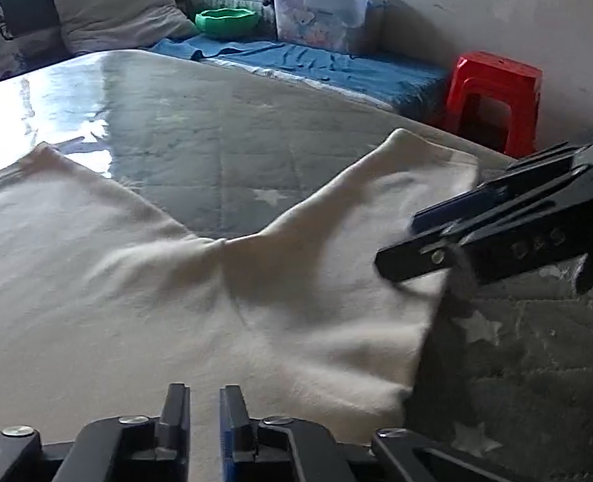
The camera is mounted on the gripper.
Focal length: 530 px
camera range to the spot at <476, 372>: 22.1 centimetres.
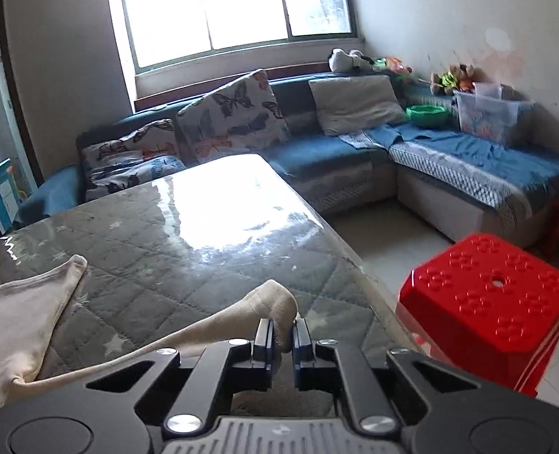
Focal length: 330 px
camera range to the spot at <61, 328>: 25.8 centimetres.
